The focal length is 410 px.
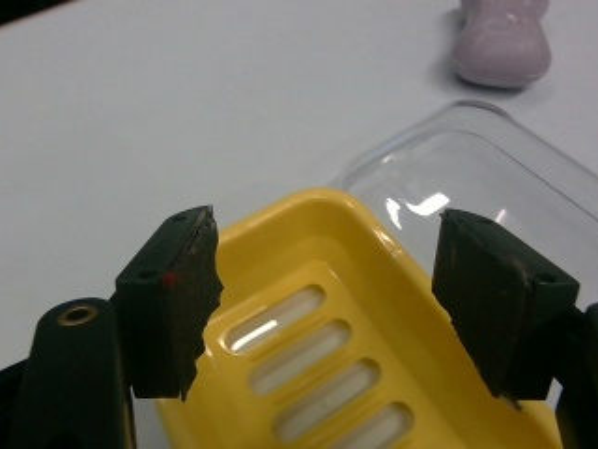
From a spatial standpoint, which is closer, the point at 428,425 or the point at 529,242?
the point at 428,425

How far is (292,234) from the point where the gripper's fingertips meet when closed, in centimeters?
4.3

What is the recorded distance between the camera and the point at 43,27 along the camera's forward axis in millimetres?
301

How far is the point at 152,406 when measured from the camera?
0.476ft

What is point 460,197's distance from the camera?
192 mm

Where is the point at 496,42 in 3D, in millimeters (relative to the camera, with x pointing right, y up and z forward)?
(104, 96, 215)

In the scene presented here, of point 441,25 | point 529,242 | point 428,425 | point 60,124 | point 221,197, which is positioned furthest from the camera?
point 441,25

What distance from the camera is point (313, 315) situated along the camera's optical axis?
157 millimetres

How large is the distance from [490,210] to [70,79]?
10.42 inches

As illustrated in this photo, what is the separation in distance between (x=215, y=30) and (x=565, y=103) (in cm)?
22.4

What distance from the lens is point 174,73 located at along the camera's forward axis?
0.258 m

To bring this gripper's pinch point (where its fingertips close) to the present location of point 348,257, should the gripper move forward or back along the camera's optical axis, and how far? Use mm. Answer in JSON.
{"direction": "forward", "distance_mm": 45}

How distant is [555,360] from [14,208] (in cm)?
23.4

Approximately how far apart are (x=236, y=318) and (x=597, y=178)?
0.179 m

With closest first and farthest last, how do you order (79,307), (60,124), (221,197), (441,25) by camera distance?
(79,307)
(221,197)
(60,124)
(441,25)

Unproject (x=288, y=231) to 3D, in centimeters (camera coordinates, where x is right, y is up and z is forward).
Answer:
(-0.4, -0.2, 15.4)

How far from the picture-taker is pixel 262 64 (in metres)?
0.258

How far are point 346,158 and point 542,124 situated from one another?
0.106m

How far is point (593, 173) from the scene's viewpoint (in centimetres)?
19.6

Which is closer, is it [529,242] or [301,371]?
[301,371]

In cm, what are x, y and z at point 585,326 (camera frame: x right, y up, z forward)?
(4.7, -1.7, 6.7)

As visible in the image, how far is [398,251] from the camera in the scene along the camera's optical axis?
0.458 ft

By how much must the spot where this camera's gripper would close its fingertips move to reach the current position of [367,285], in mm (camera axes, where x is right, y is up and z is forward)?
(19, -15, 40)

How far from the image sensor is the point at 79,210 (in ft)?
0.656

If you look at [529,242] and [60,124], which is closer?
[529,242]

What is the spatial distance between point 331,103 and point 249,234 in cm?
12.3

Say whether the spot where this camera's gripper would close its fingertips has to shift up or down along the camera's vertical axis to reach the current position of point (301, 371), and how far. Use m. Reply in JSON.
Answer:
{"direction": "down", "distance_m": 0.046}
